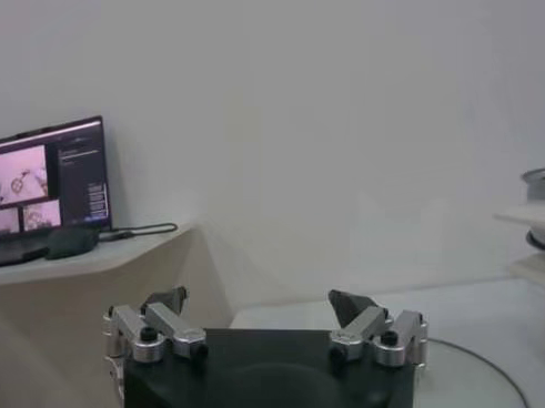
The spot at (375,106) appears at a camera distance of 71.3 cm.
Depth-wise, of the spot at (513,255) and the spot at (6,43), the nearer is the spot at (513,255).
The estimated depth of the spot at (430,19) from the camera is 68.5 cm.
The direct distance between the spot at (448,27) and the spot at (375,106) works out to 18.5 cm.
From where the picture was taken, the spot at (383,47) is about 70.1 cm away.
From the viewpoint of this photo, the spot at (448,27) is 68.2 cm away.
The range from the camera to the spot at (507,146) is 68.7 cm.
